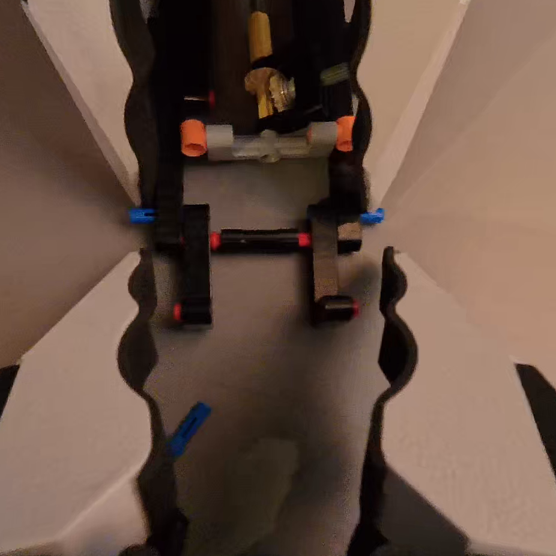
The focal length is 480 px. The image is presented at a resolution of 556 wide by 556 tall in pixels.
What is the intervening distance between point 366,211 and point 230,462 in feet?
0.29

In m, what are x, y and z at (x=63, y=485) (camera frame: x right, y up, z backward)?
(-0.030, -0.029, -0.066)

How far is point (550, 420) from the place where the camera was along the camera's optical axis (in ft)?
0.26

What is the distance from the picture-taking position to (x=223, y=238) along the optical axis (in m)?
0.15

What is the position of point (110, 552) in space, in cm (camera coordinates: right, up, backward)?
(-2.3, -3.8, -6.5)

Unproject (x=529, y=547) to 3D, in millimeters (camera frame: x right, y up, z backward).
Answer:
(32, -34, -60)

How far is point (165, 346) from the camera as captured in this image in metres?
0.15

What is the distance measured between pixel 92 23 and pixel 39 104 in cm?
7.1

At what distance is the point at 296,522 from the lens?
143mm

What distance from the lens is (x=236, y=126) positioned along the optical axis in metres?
0.17

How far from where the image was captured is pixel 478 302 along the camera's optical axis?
159 millimetres

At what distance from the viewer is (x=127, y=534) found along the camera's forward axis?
2.65 inches

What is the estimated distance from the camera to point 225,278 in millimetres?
157

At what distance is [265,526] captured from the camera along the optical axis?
14.2 centimetres
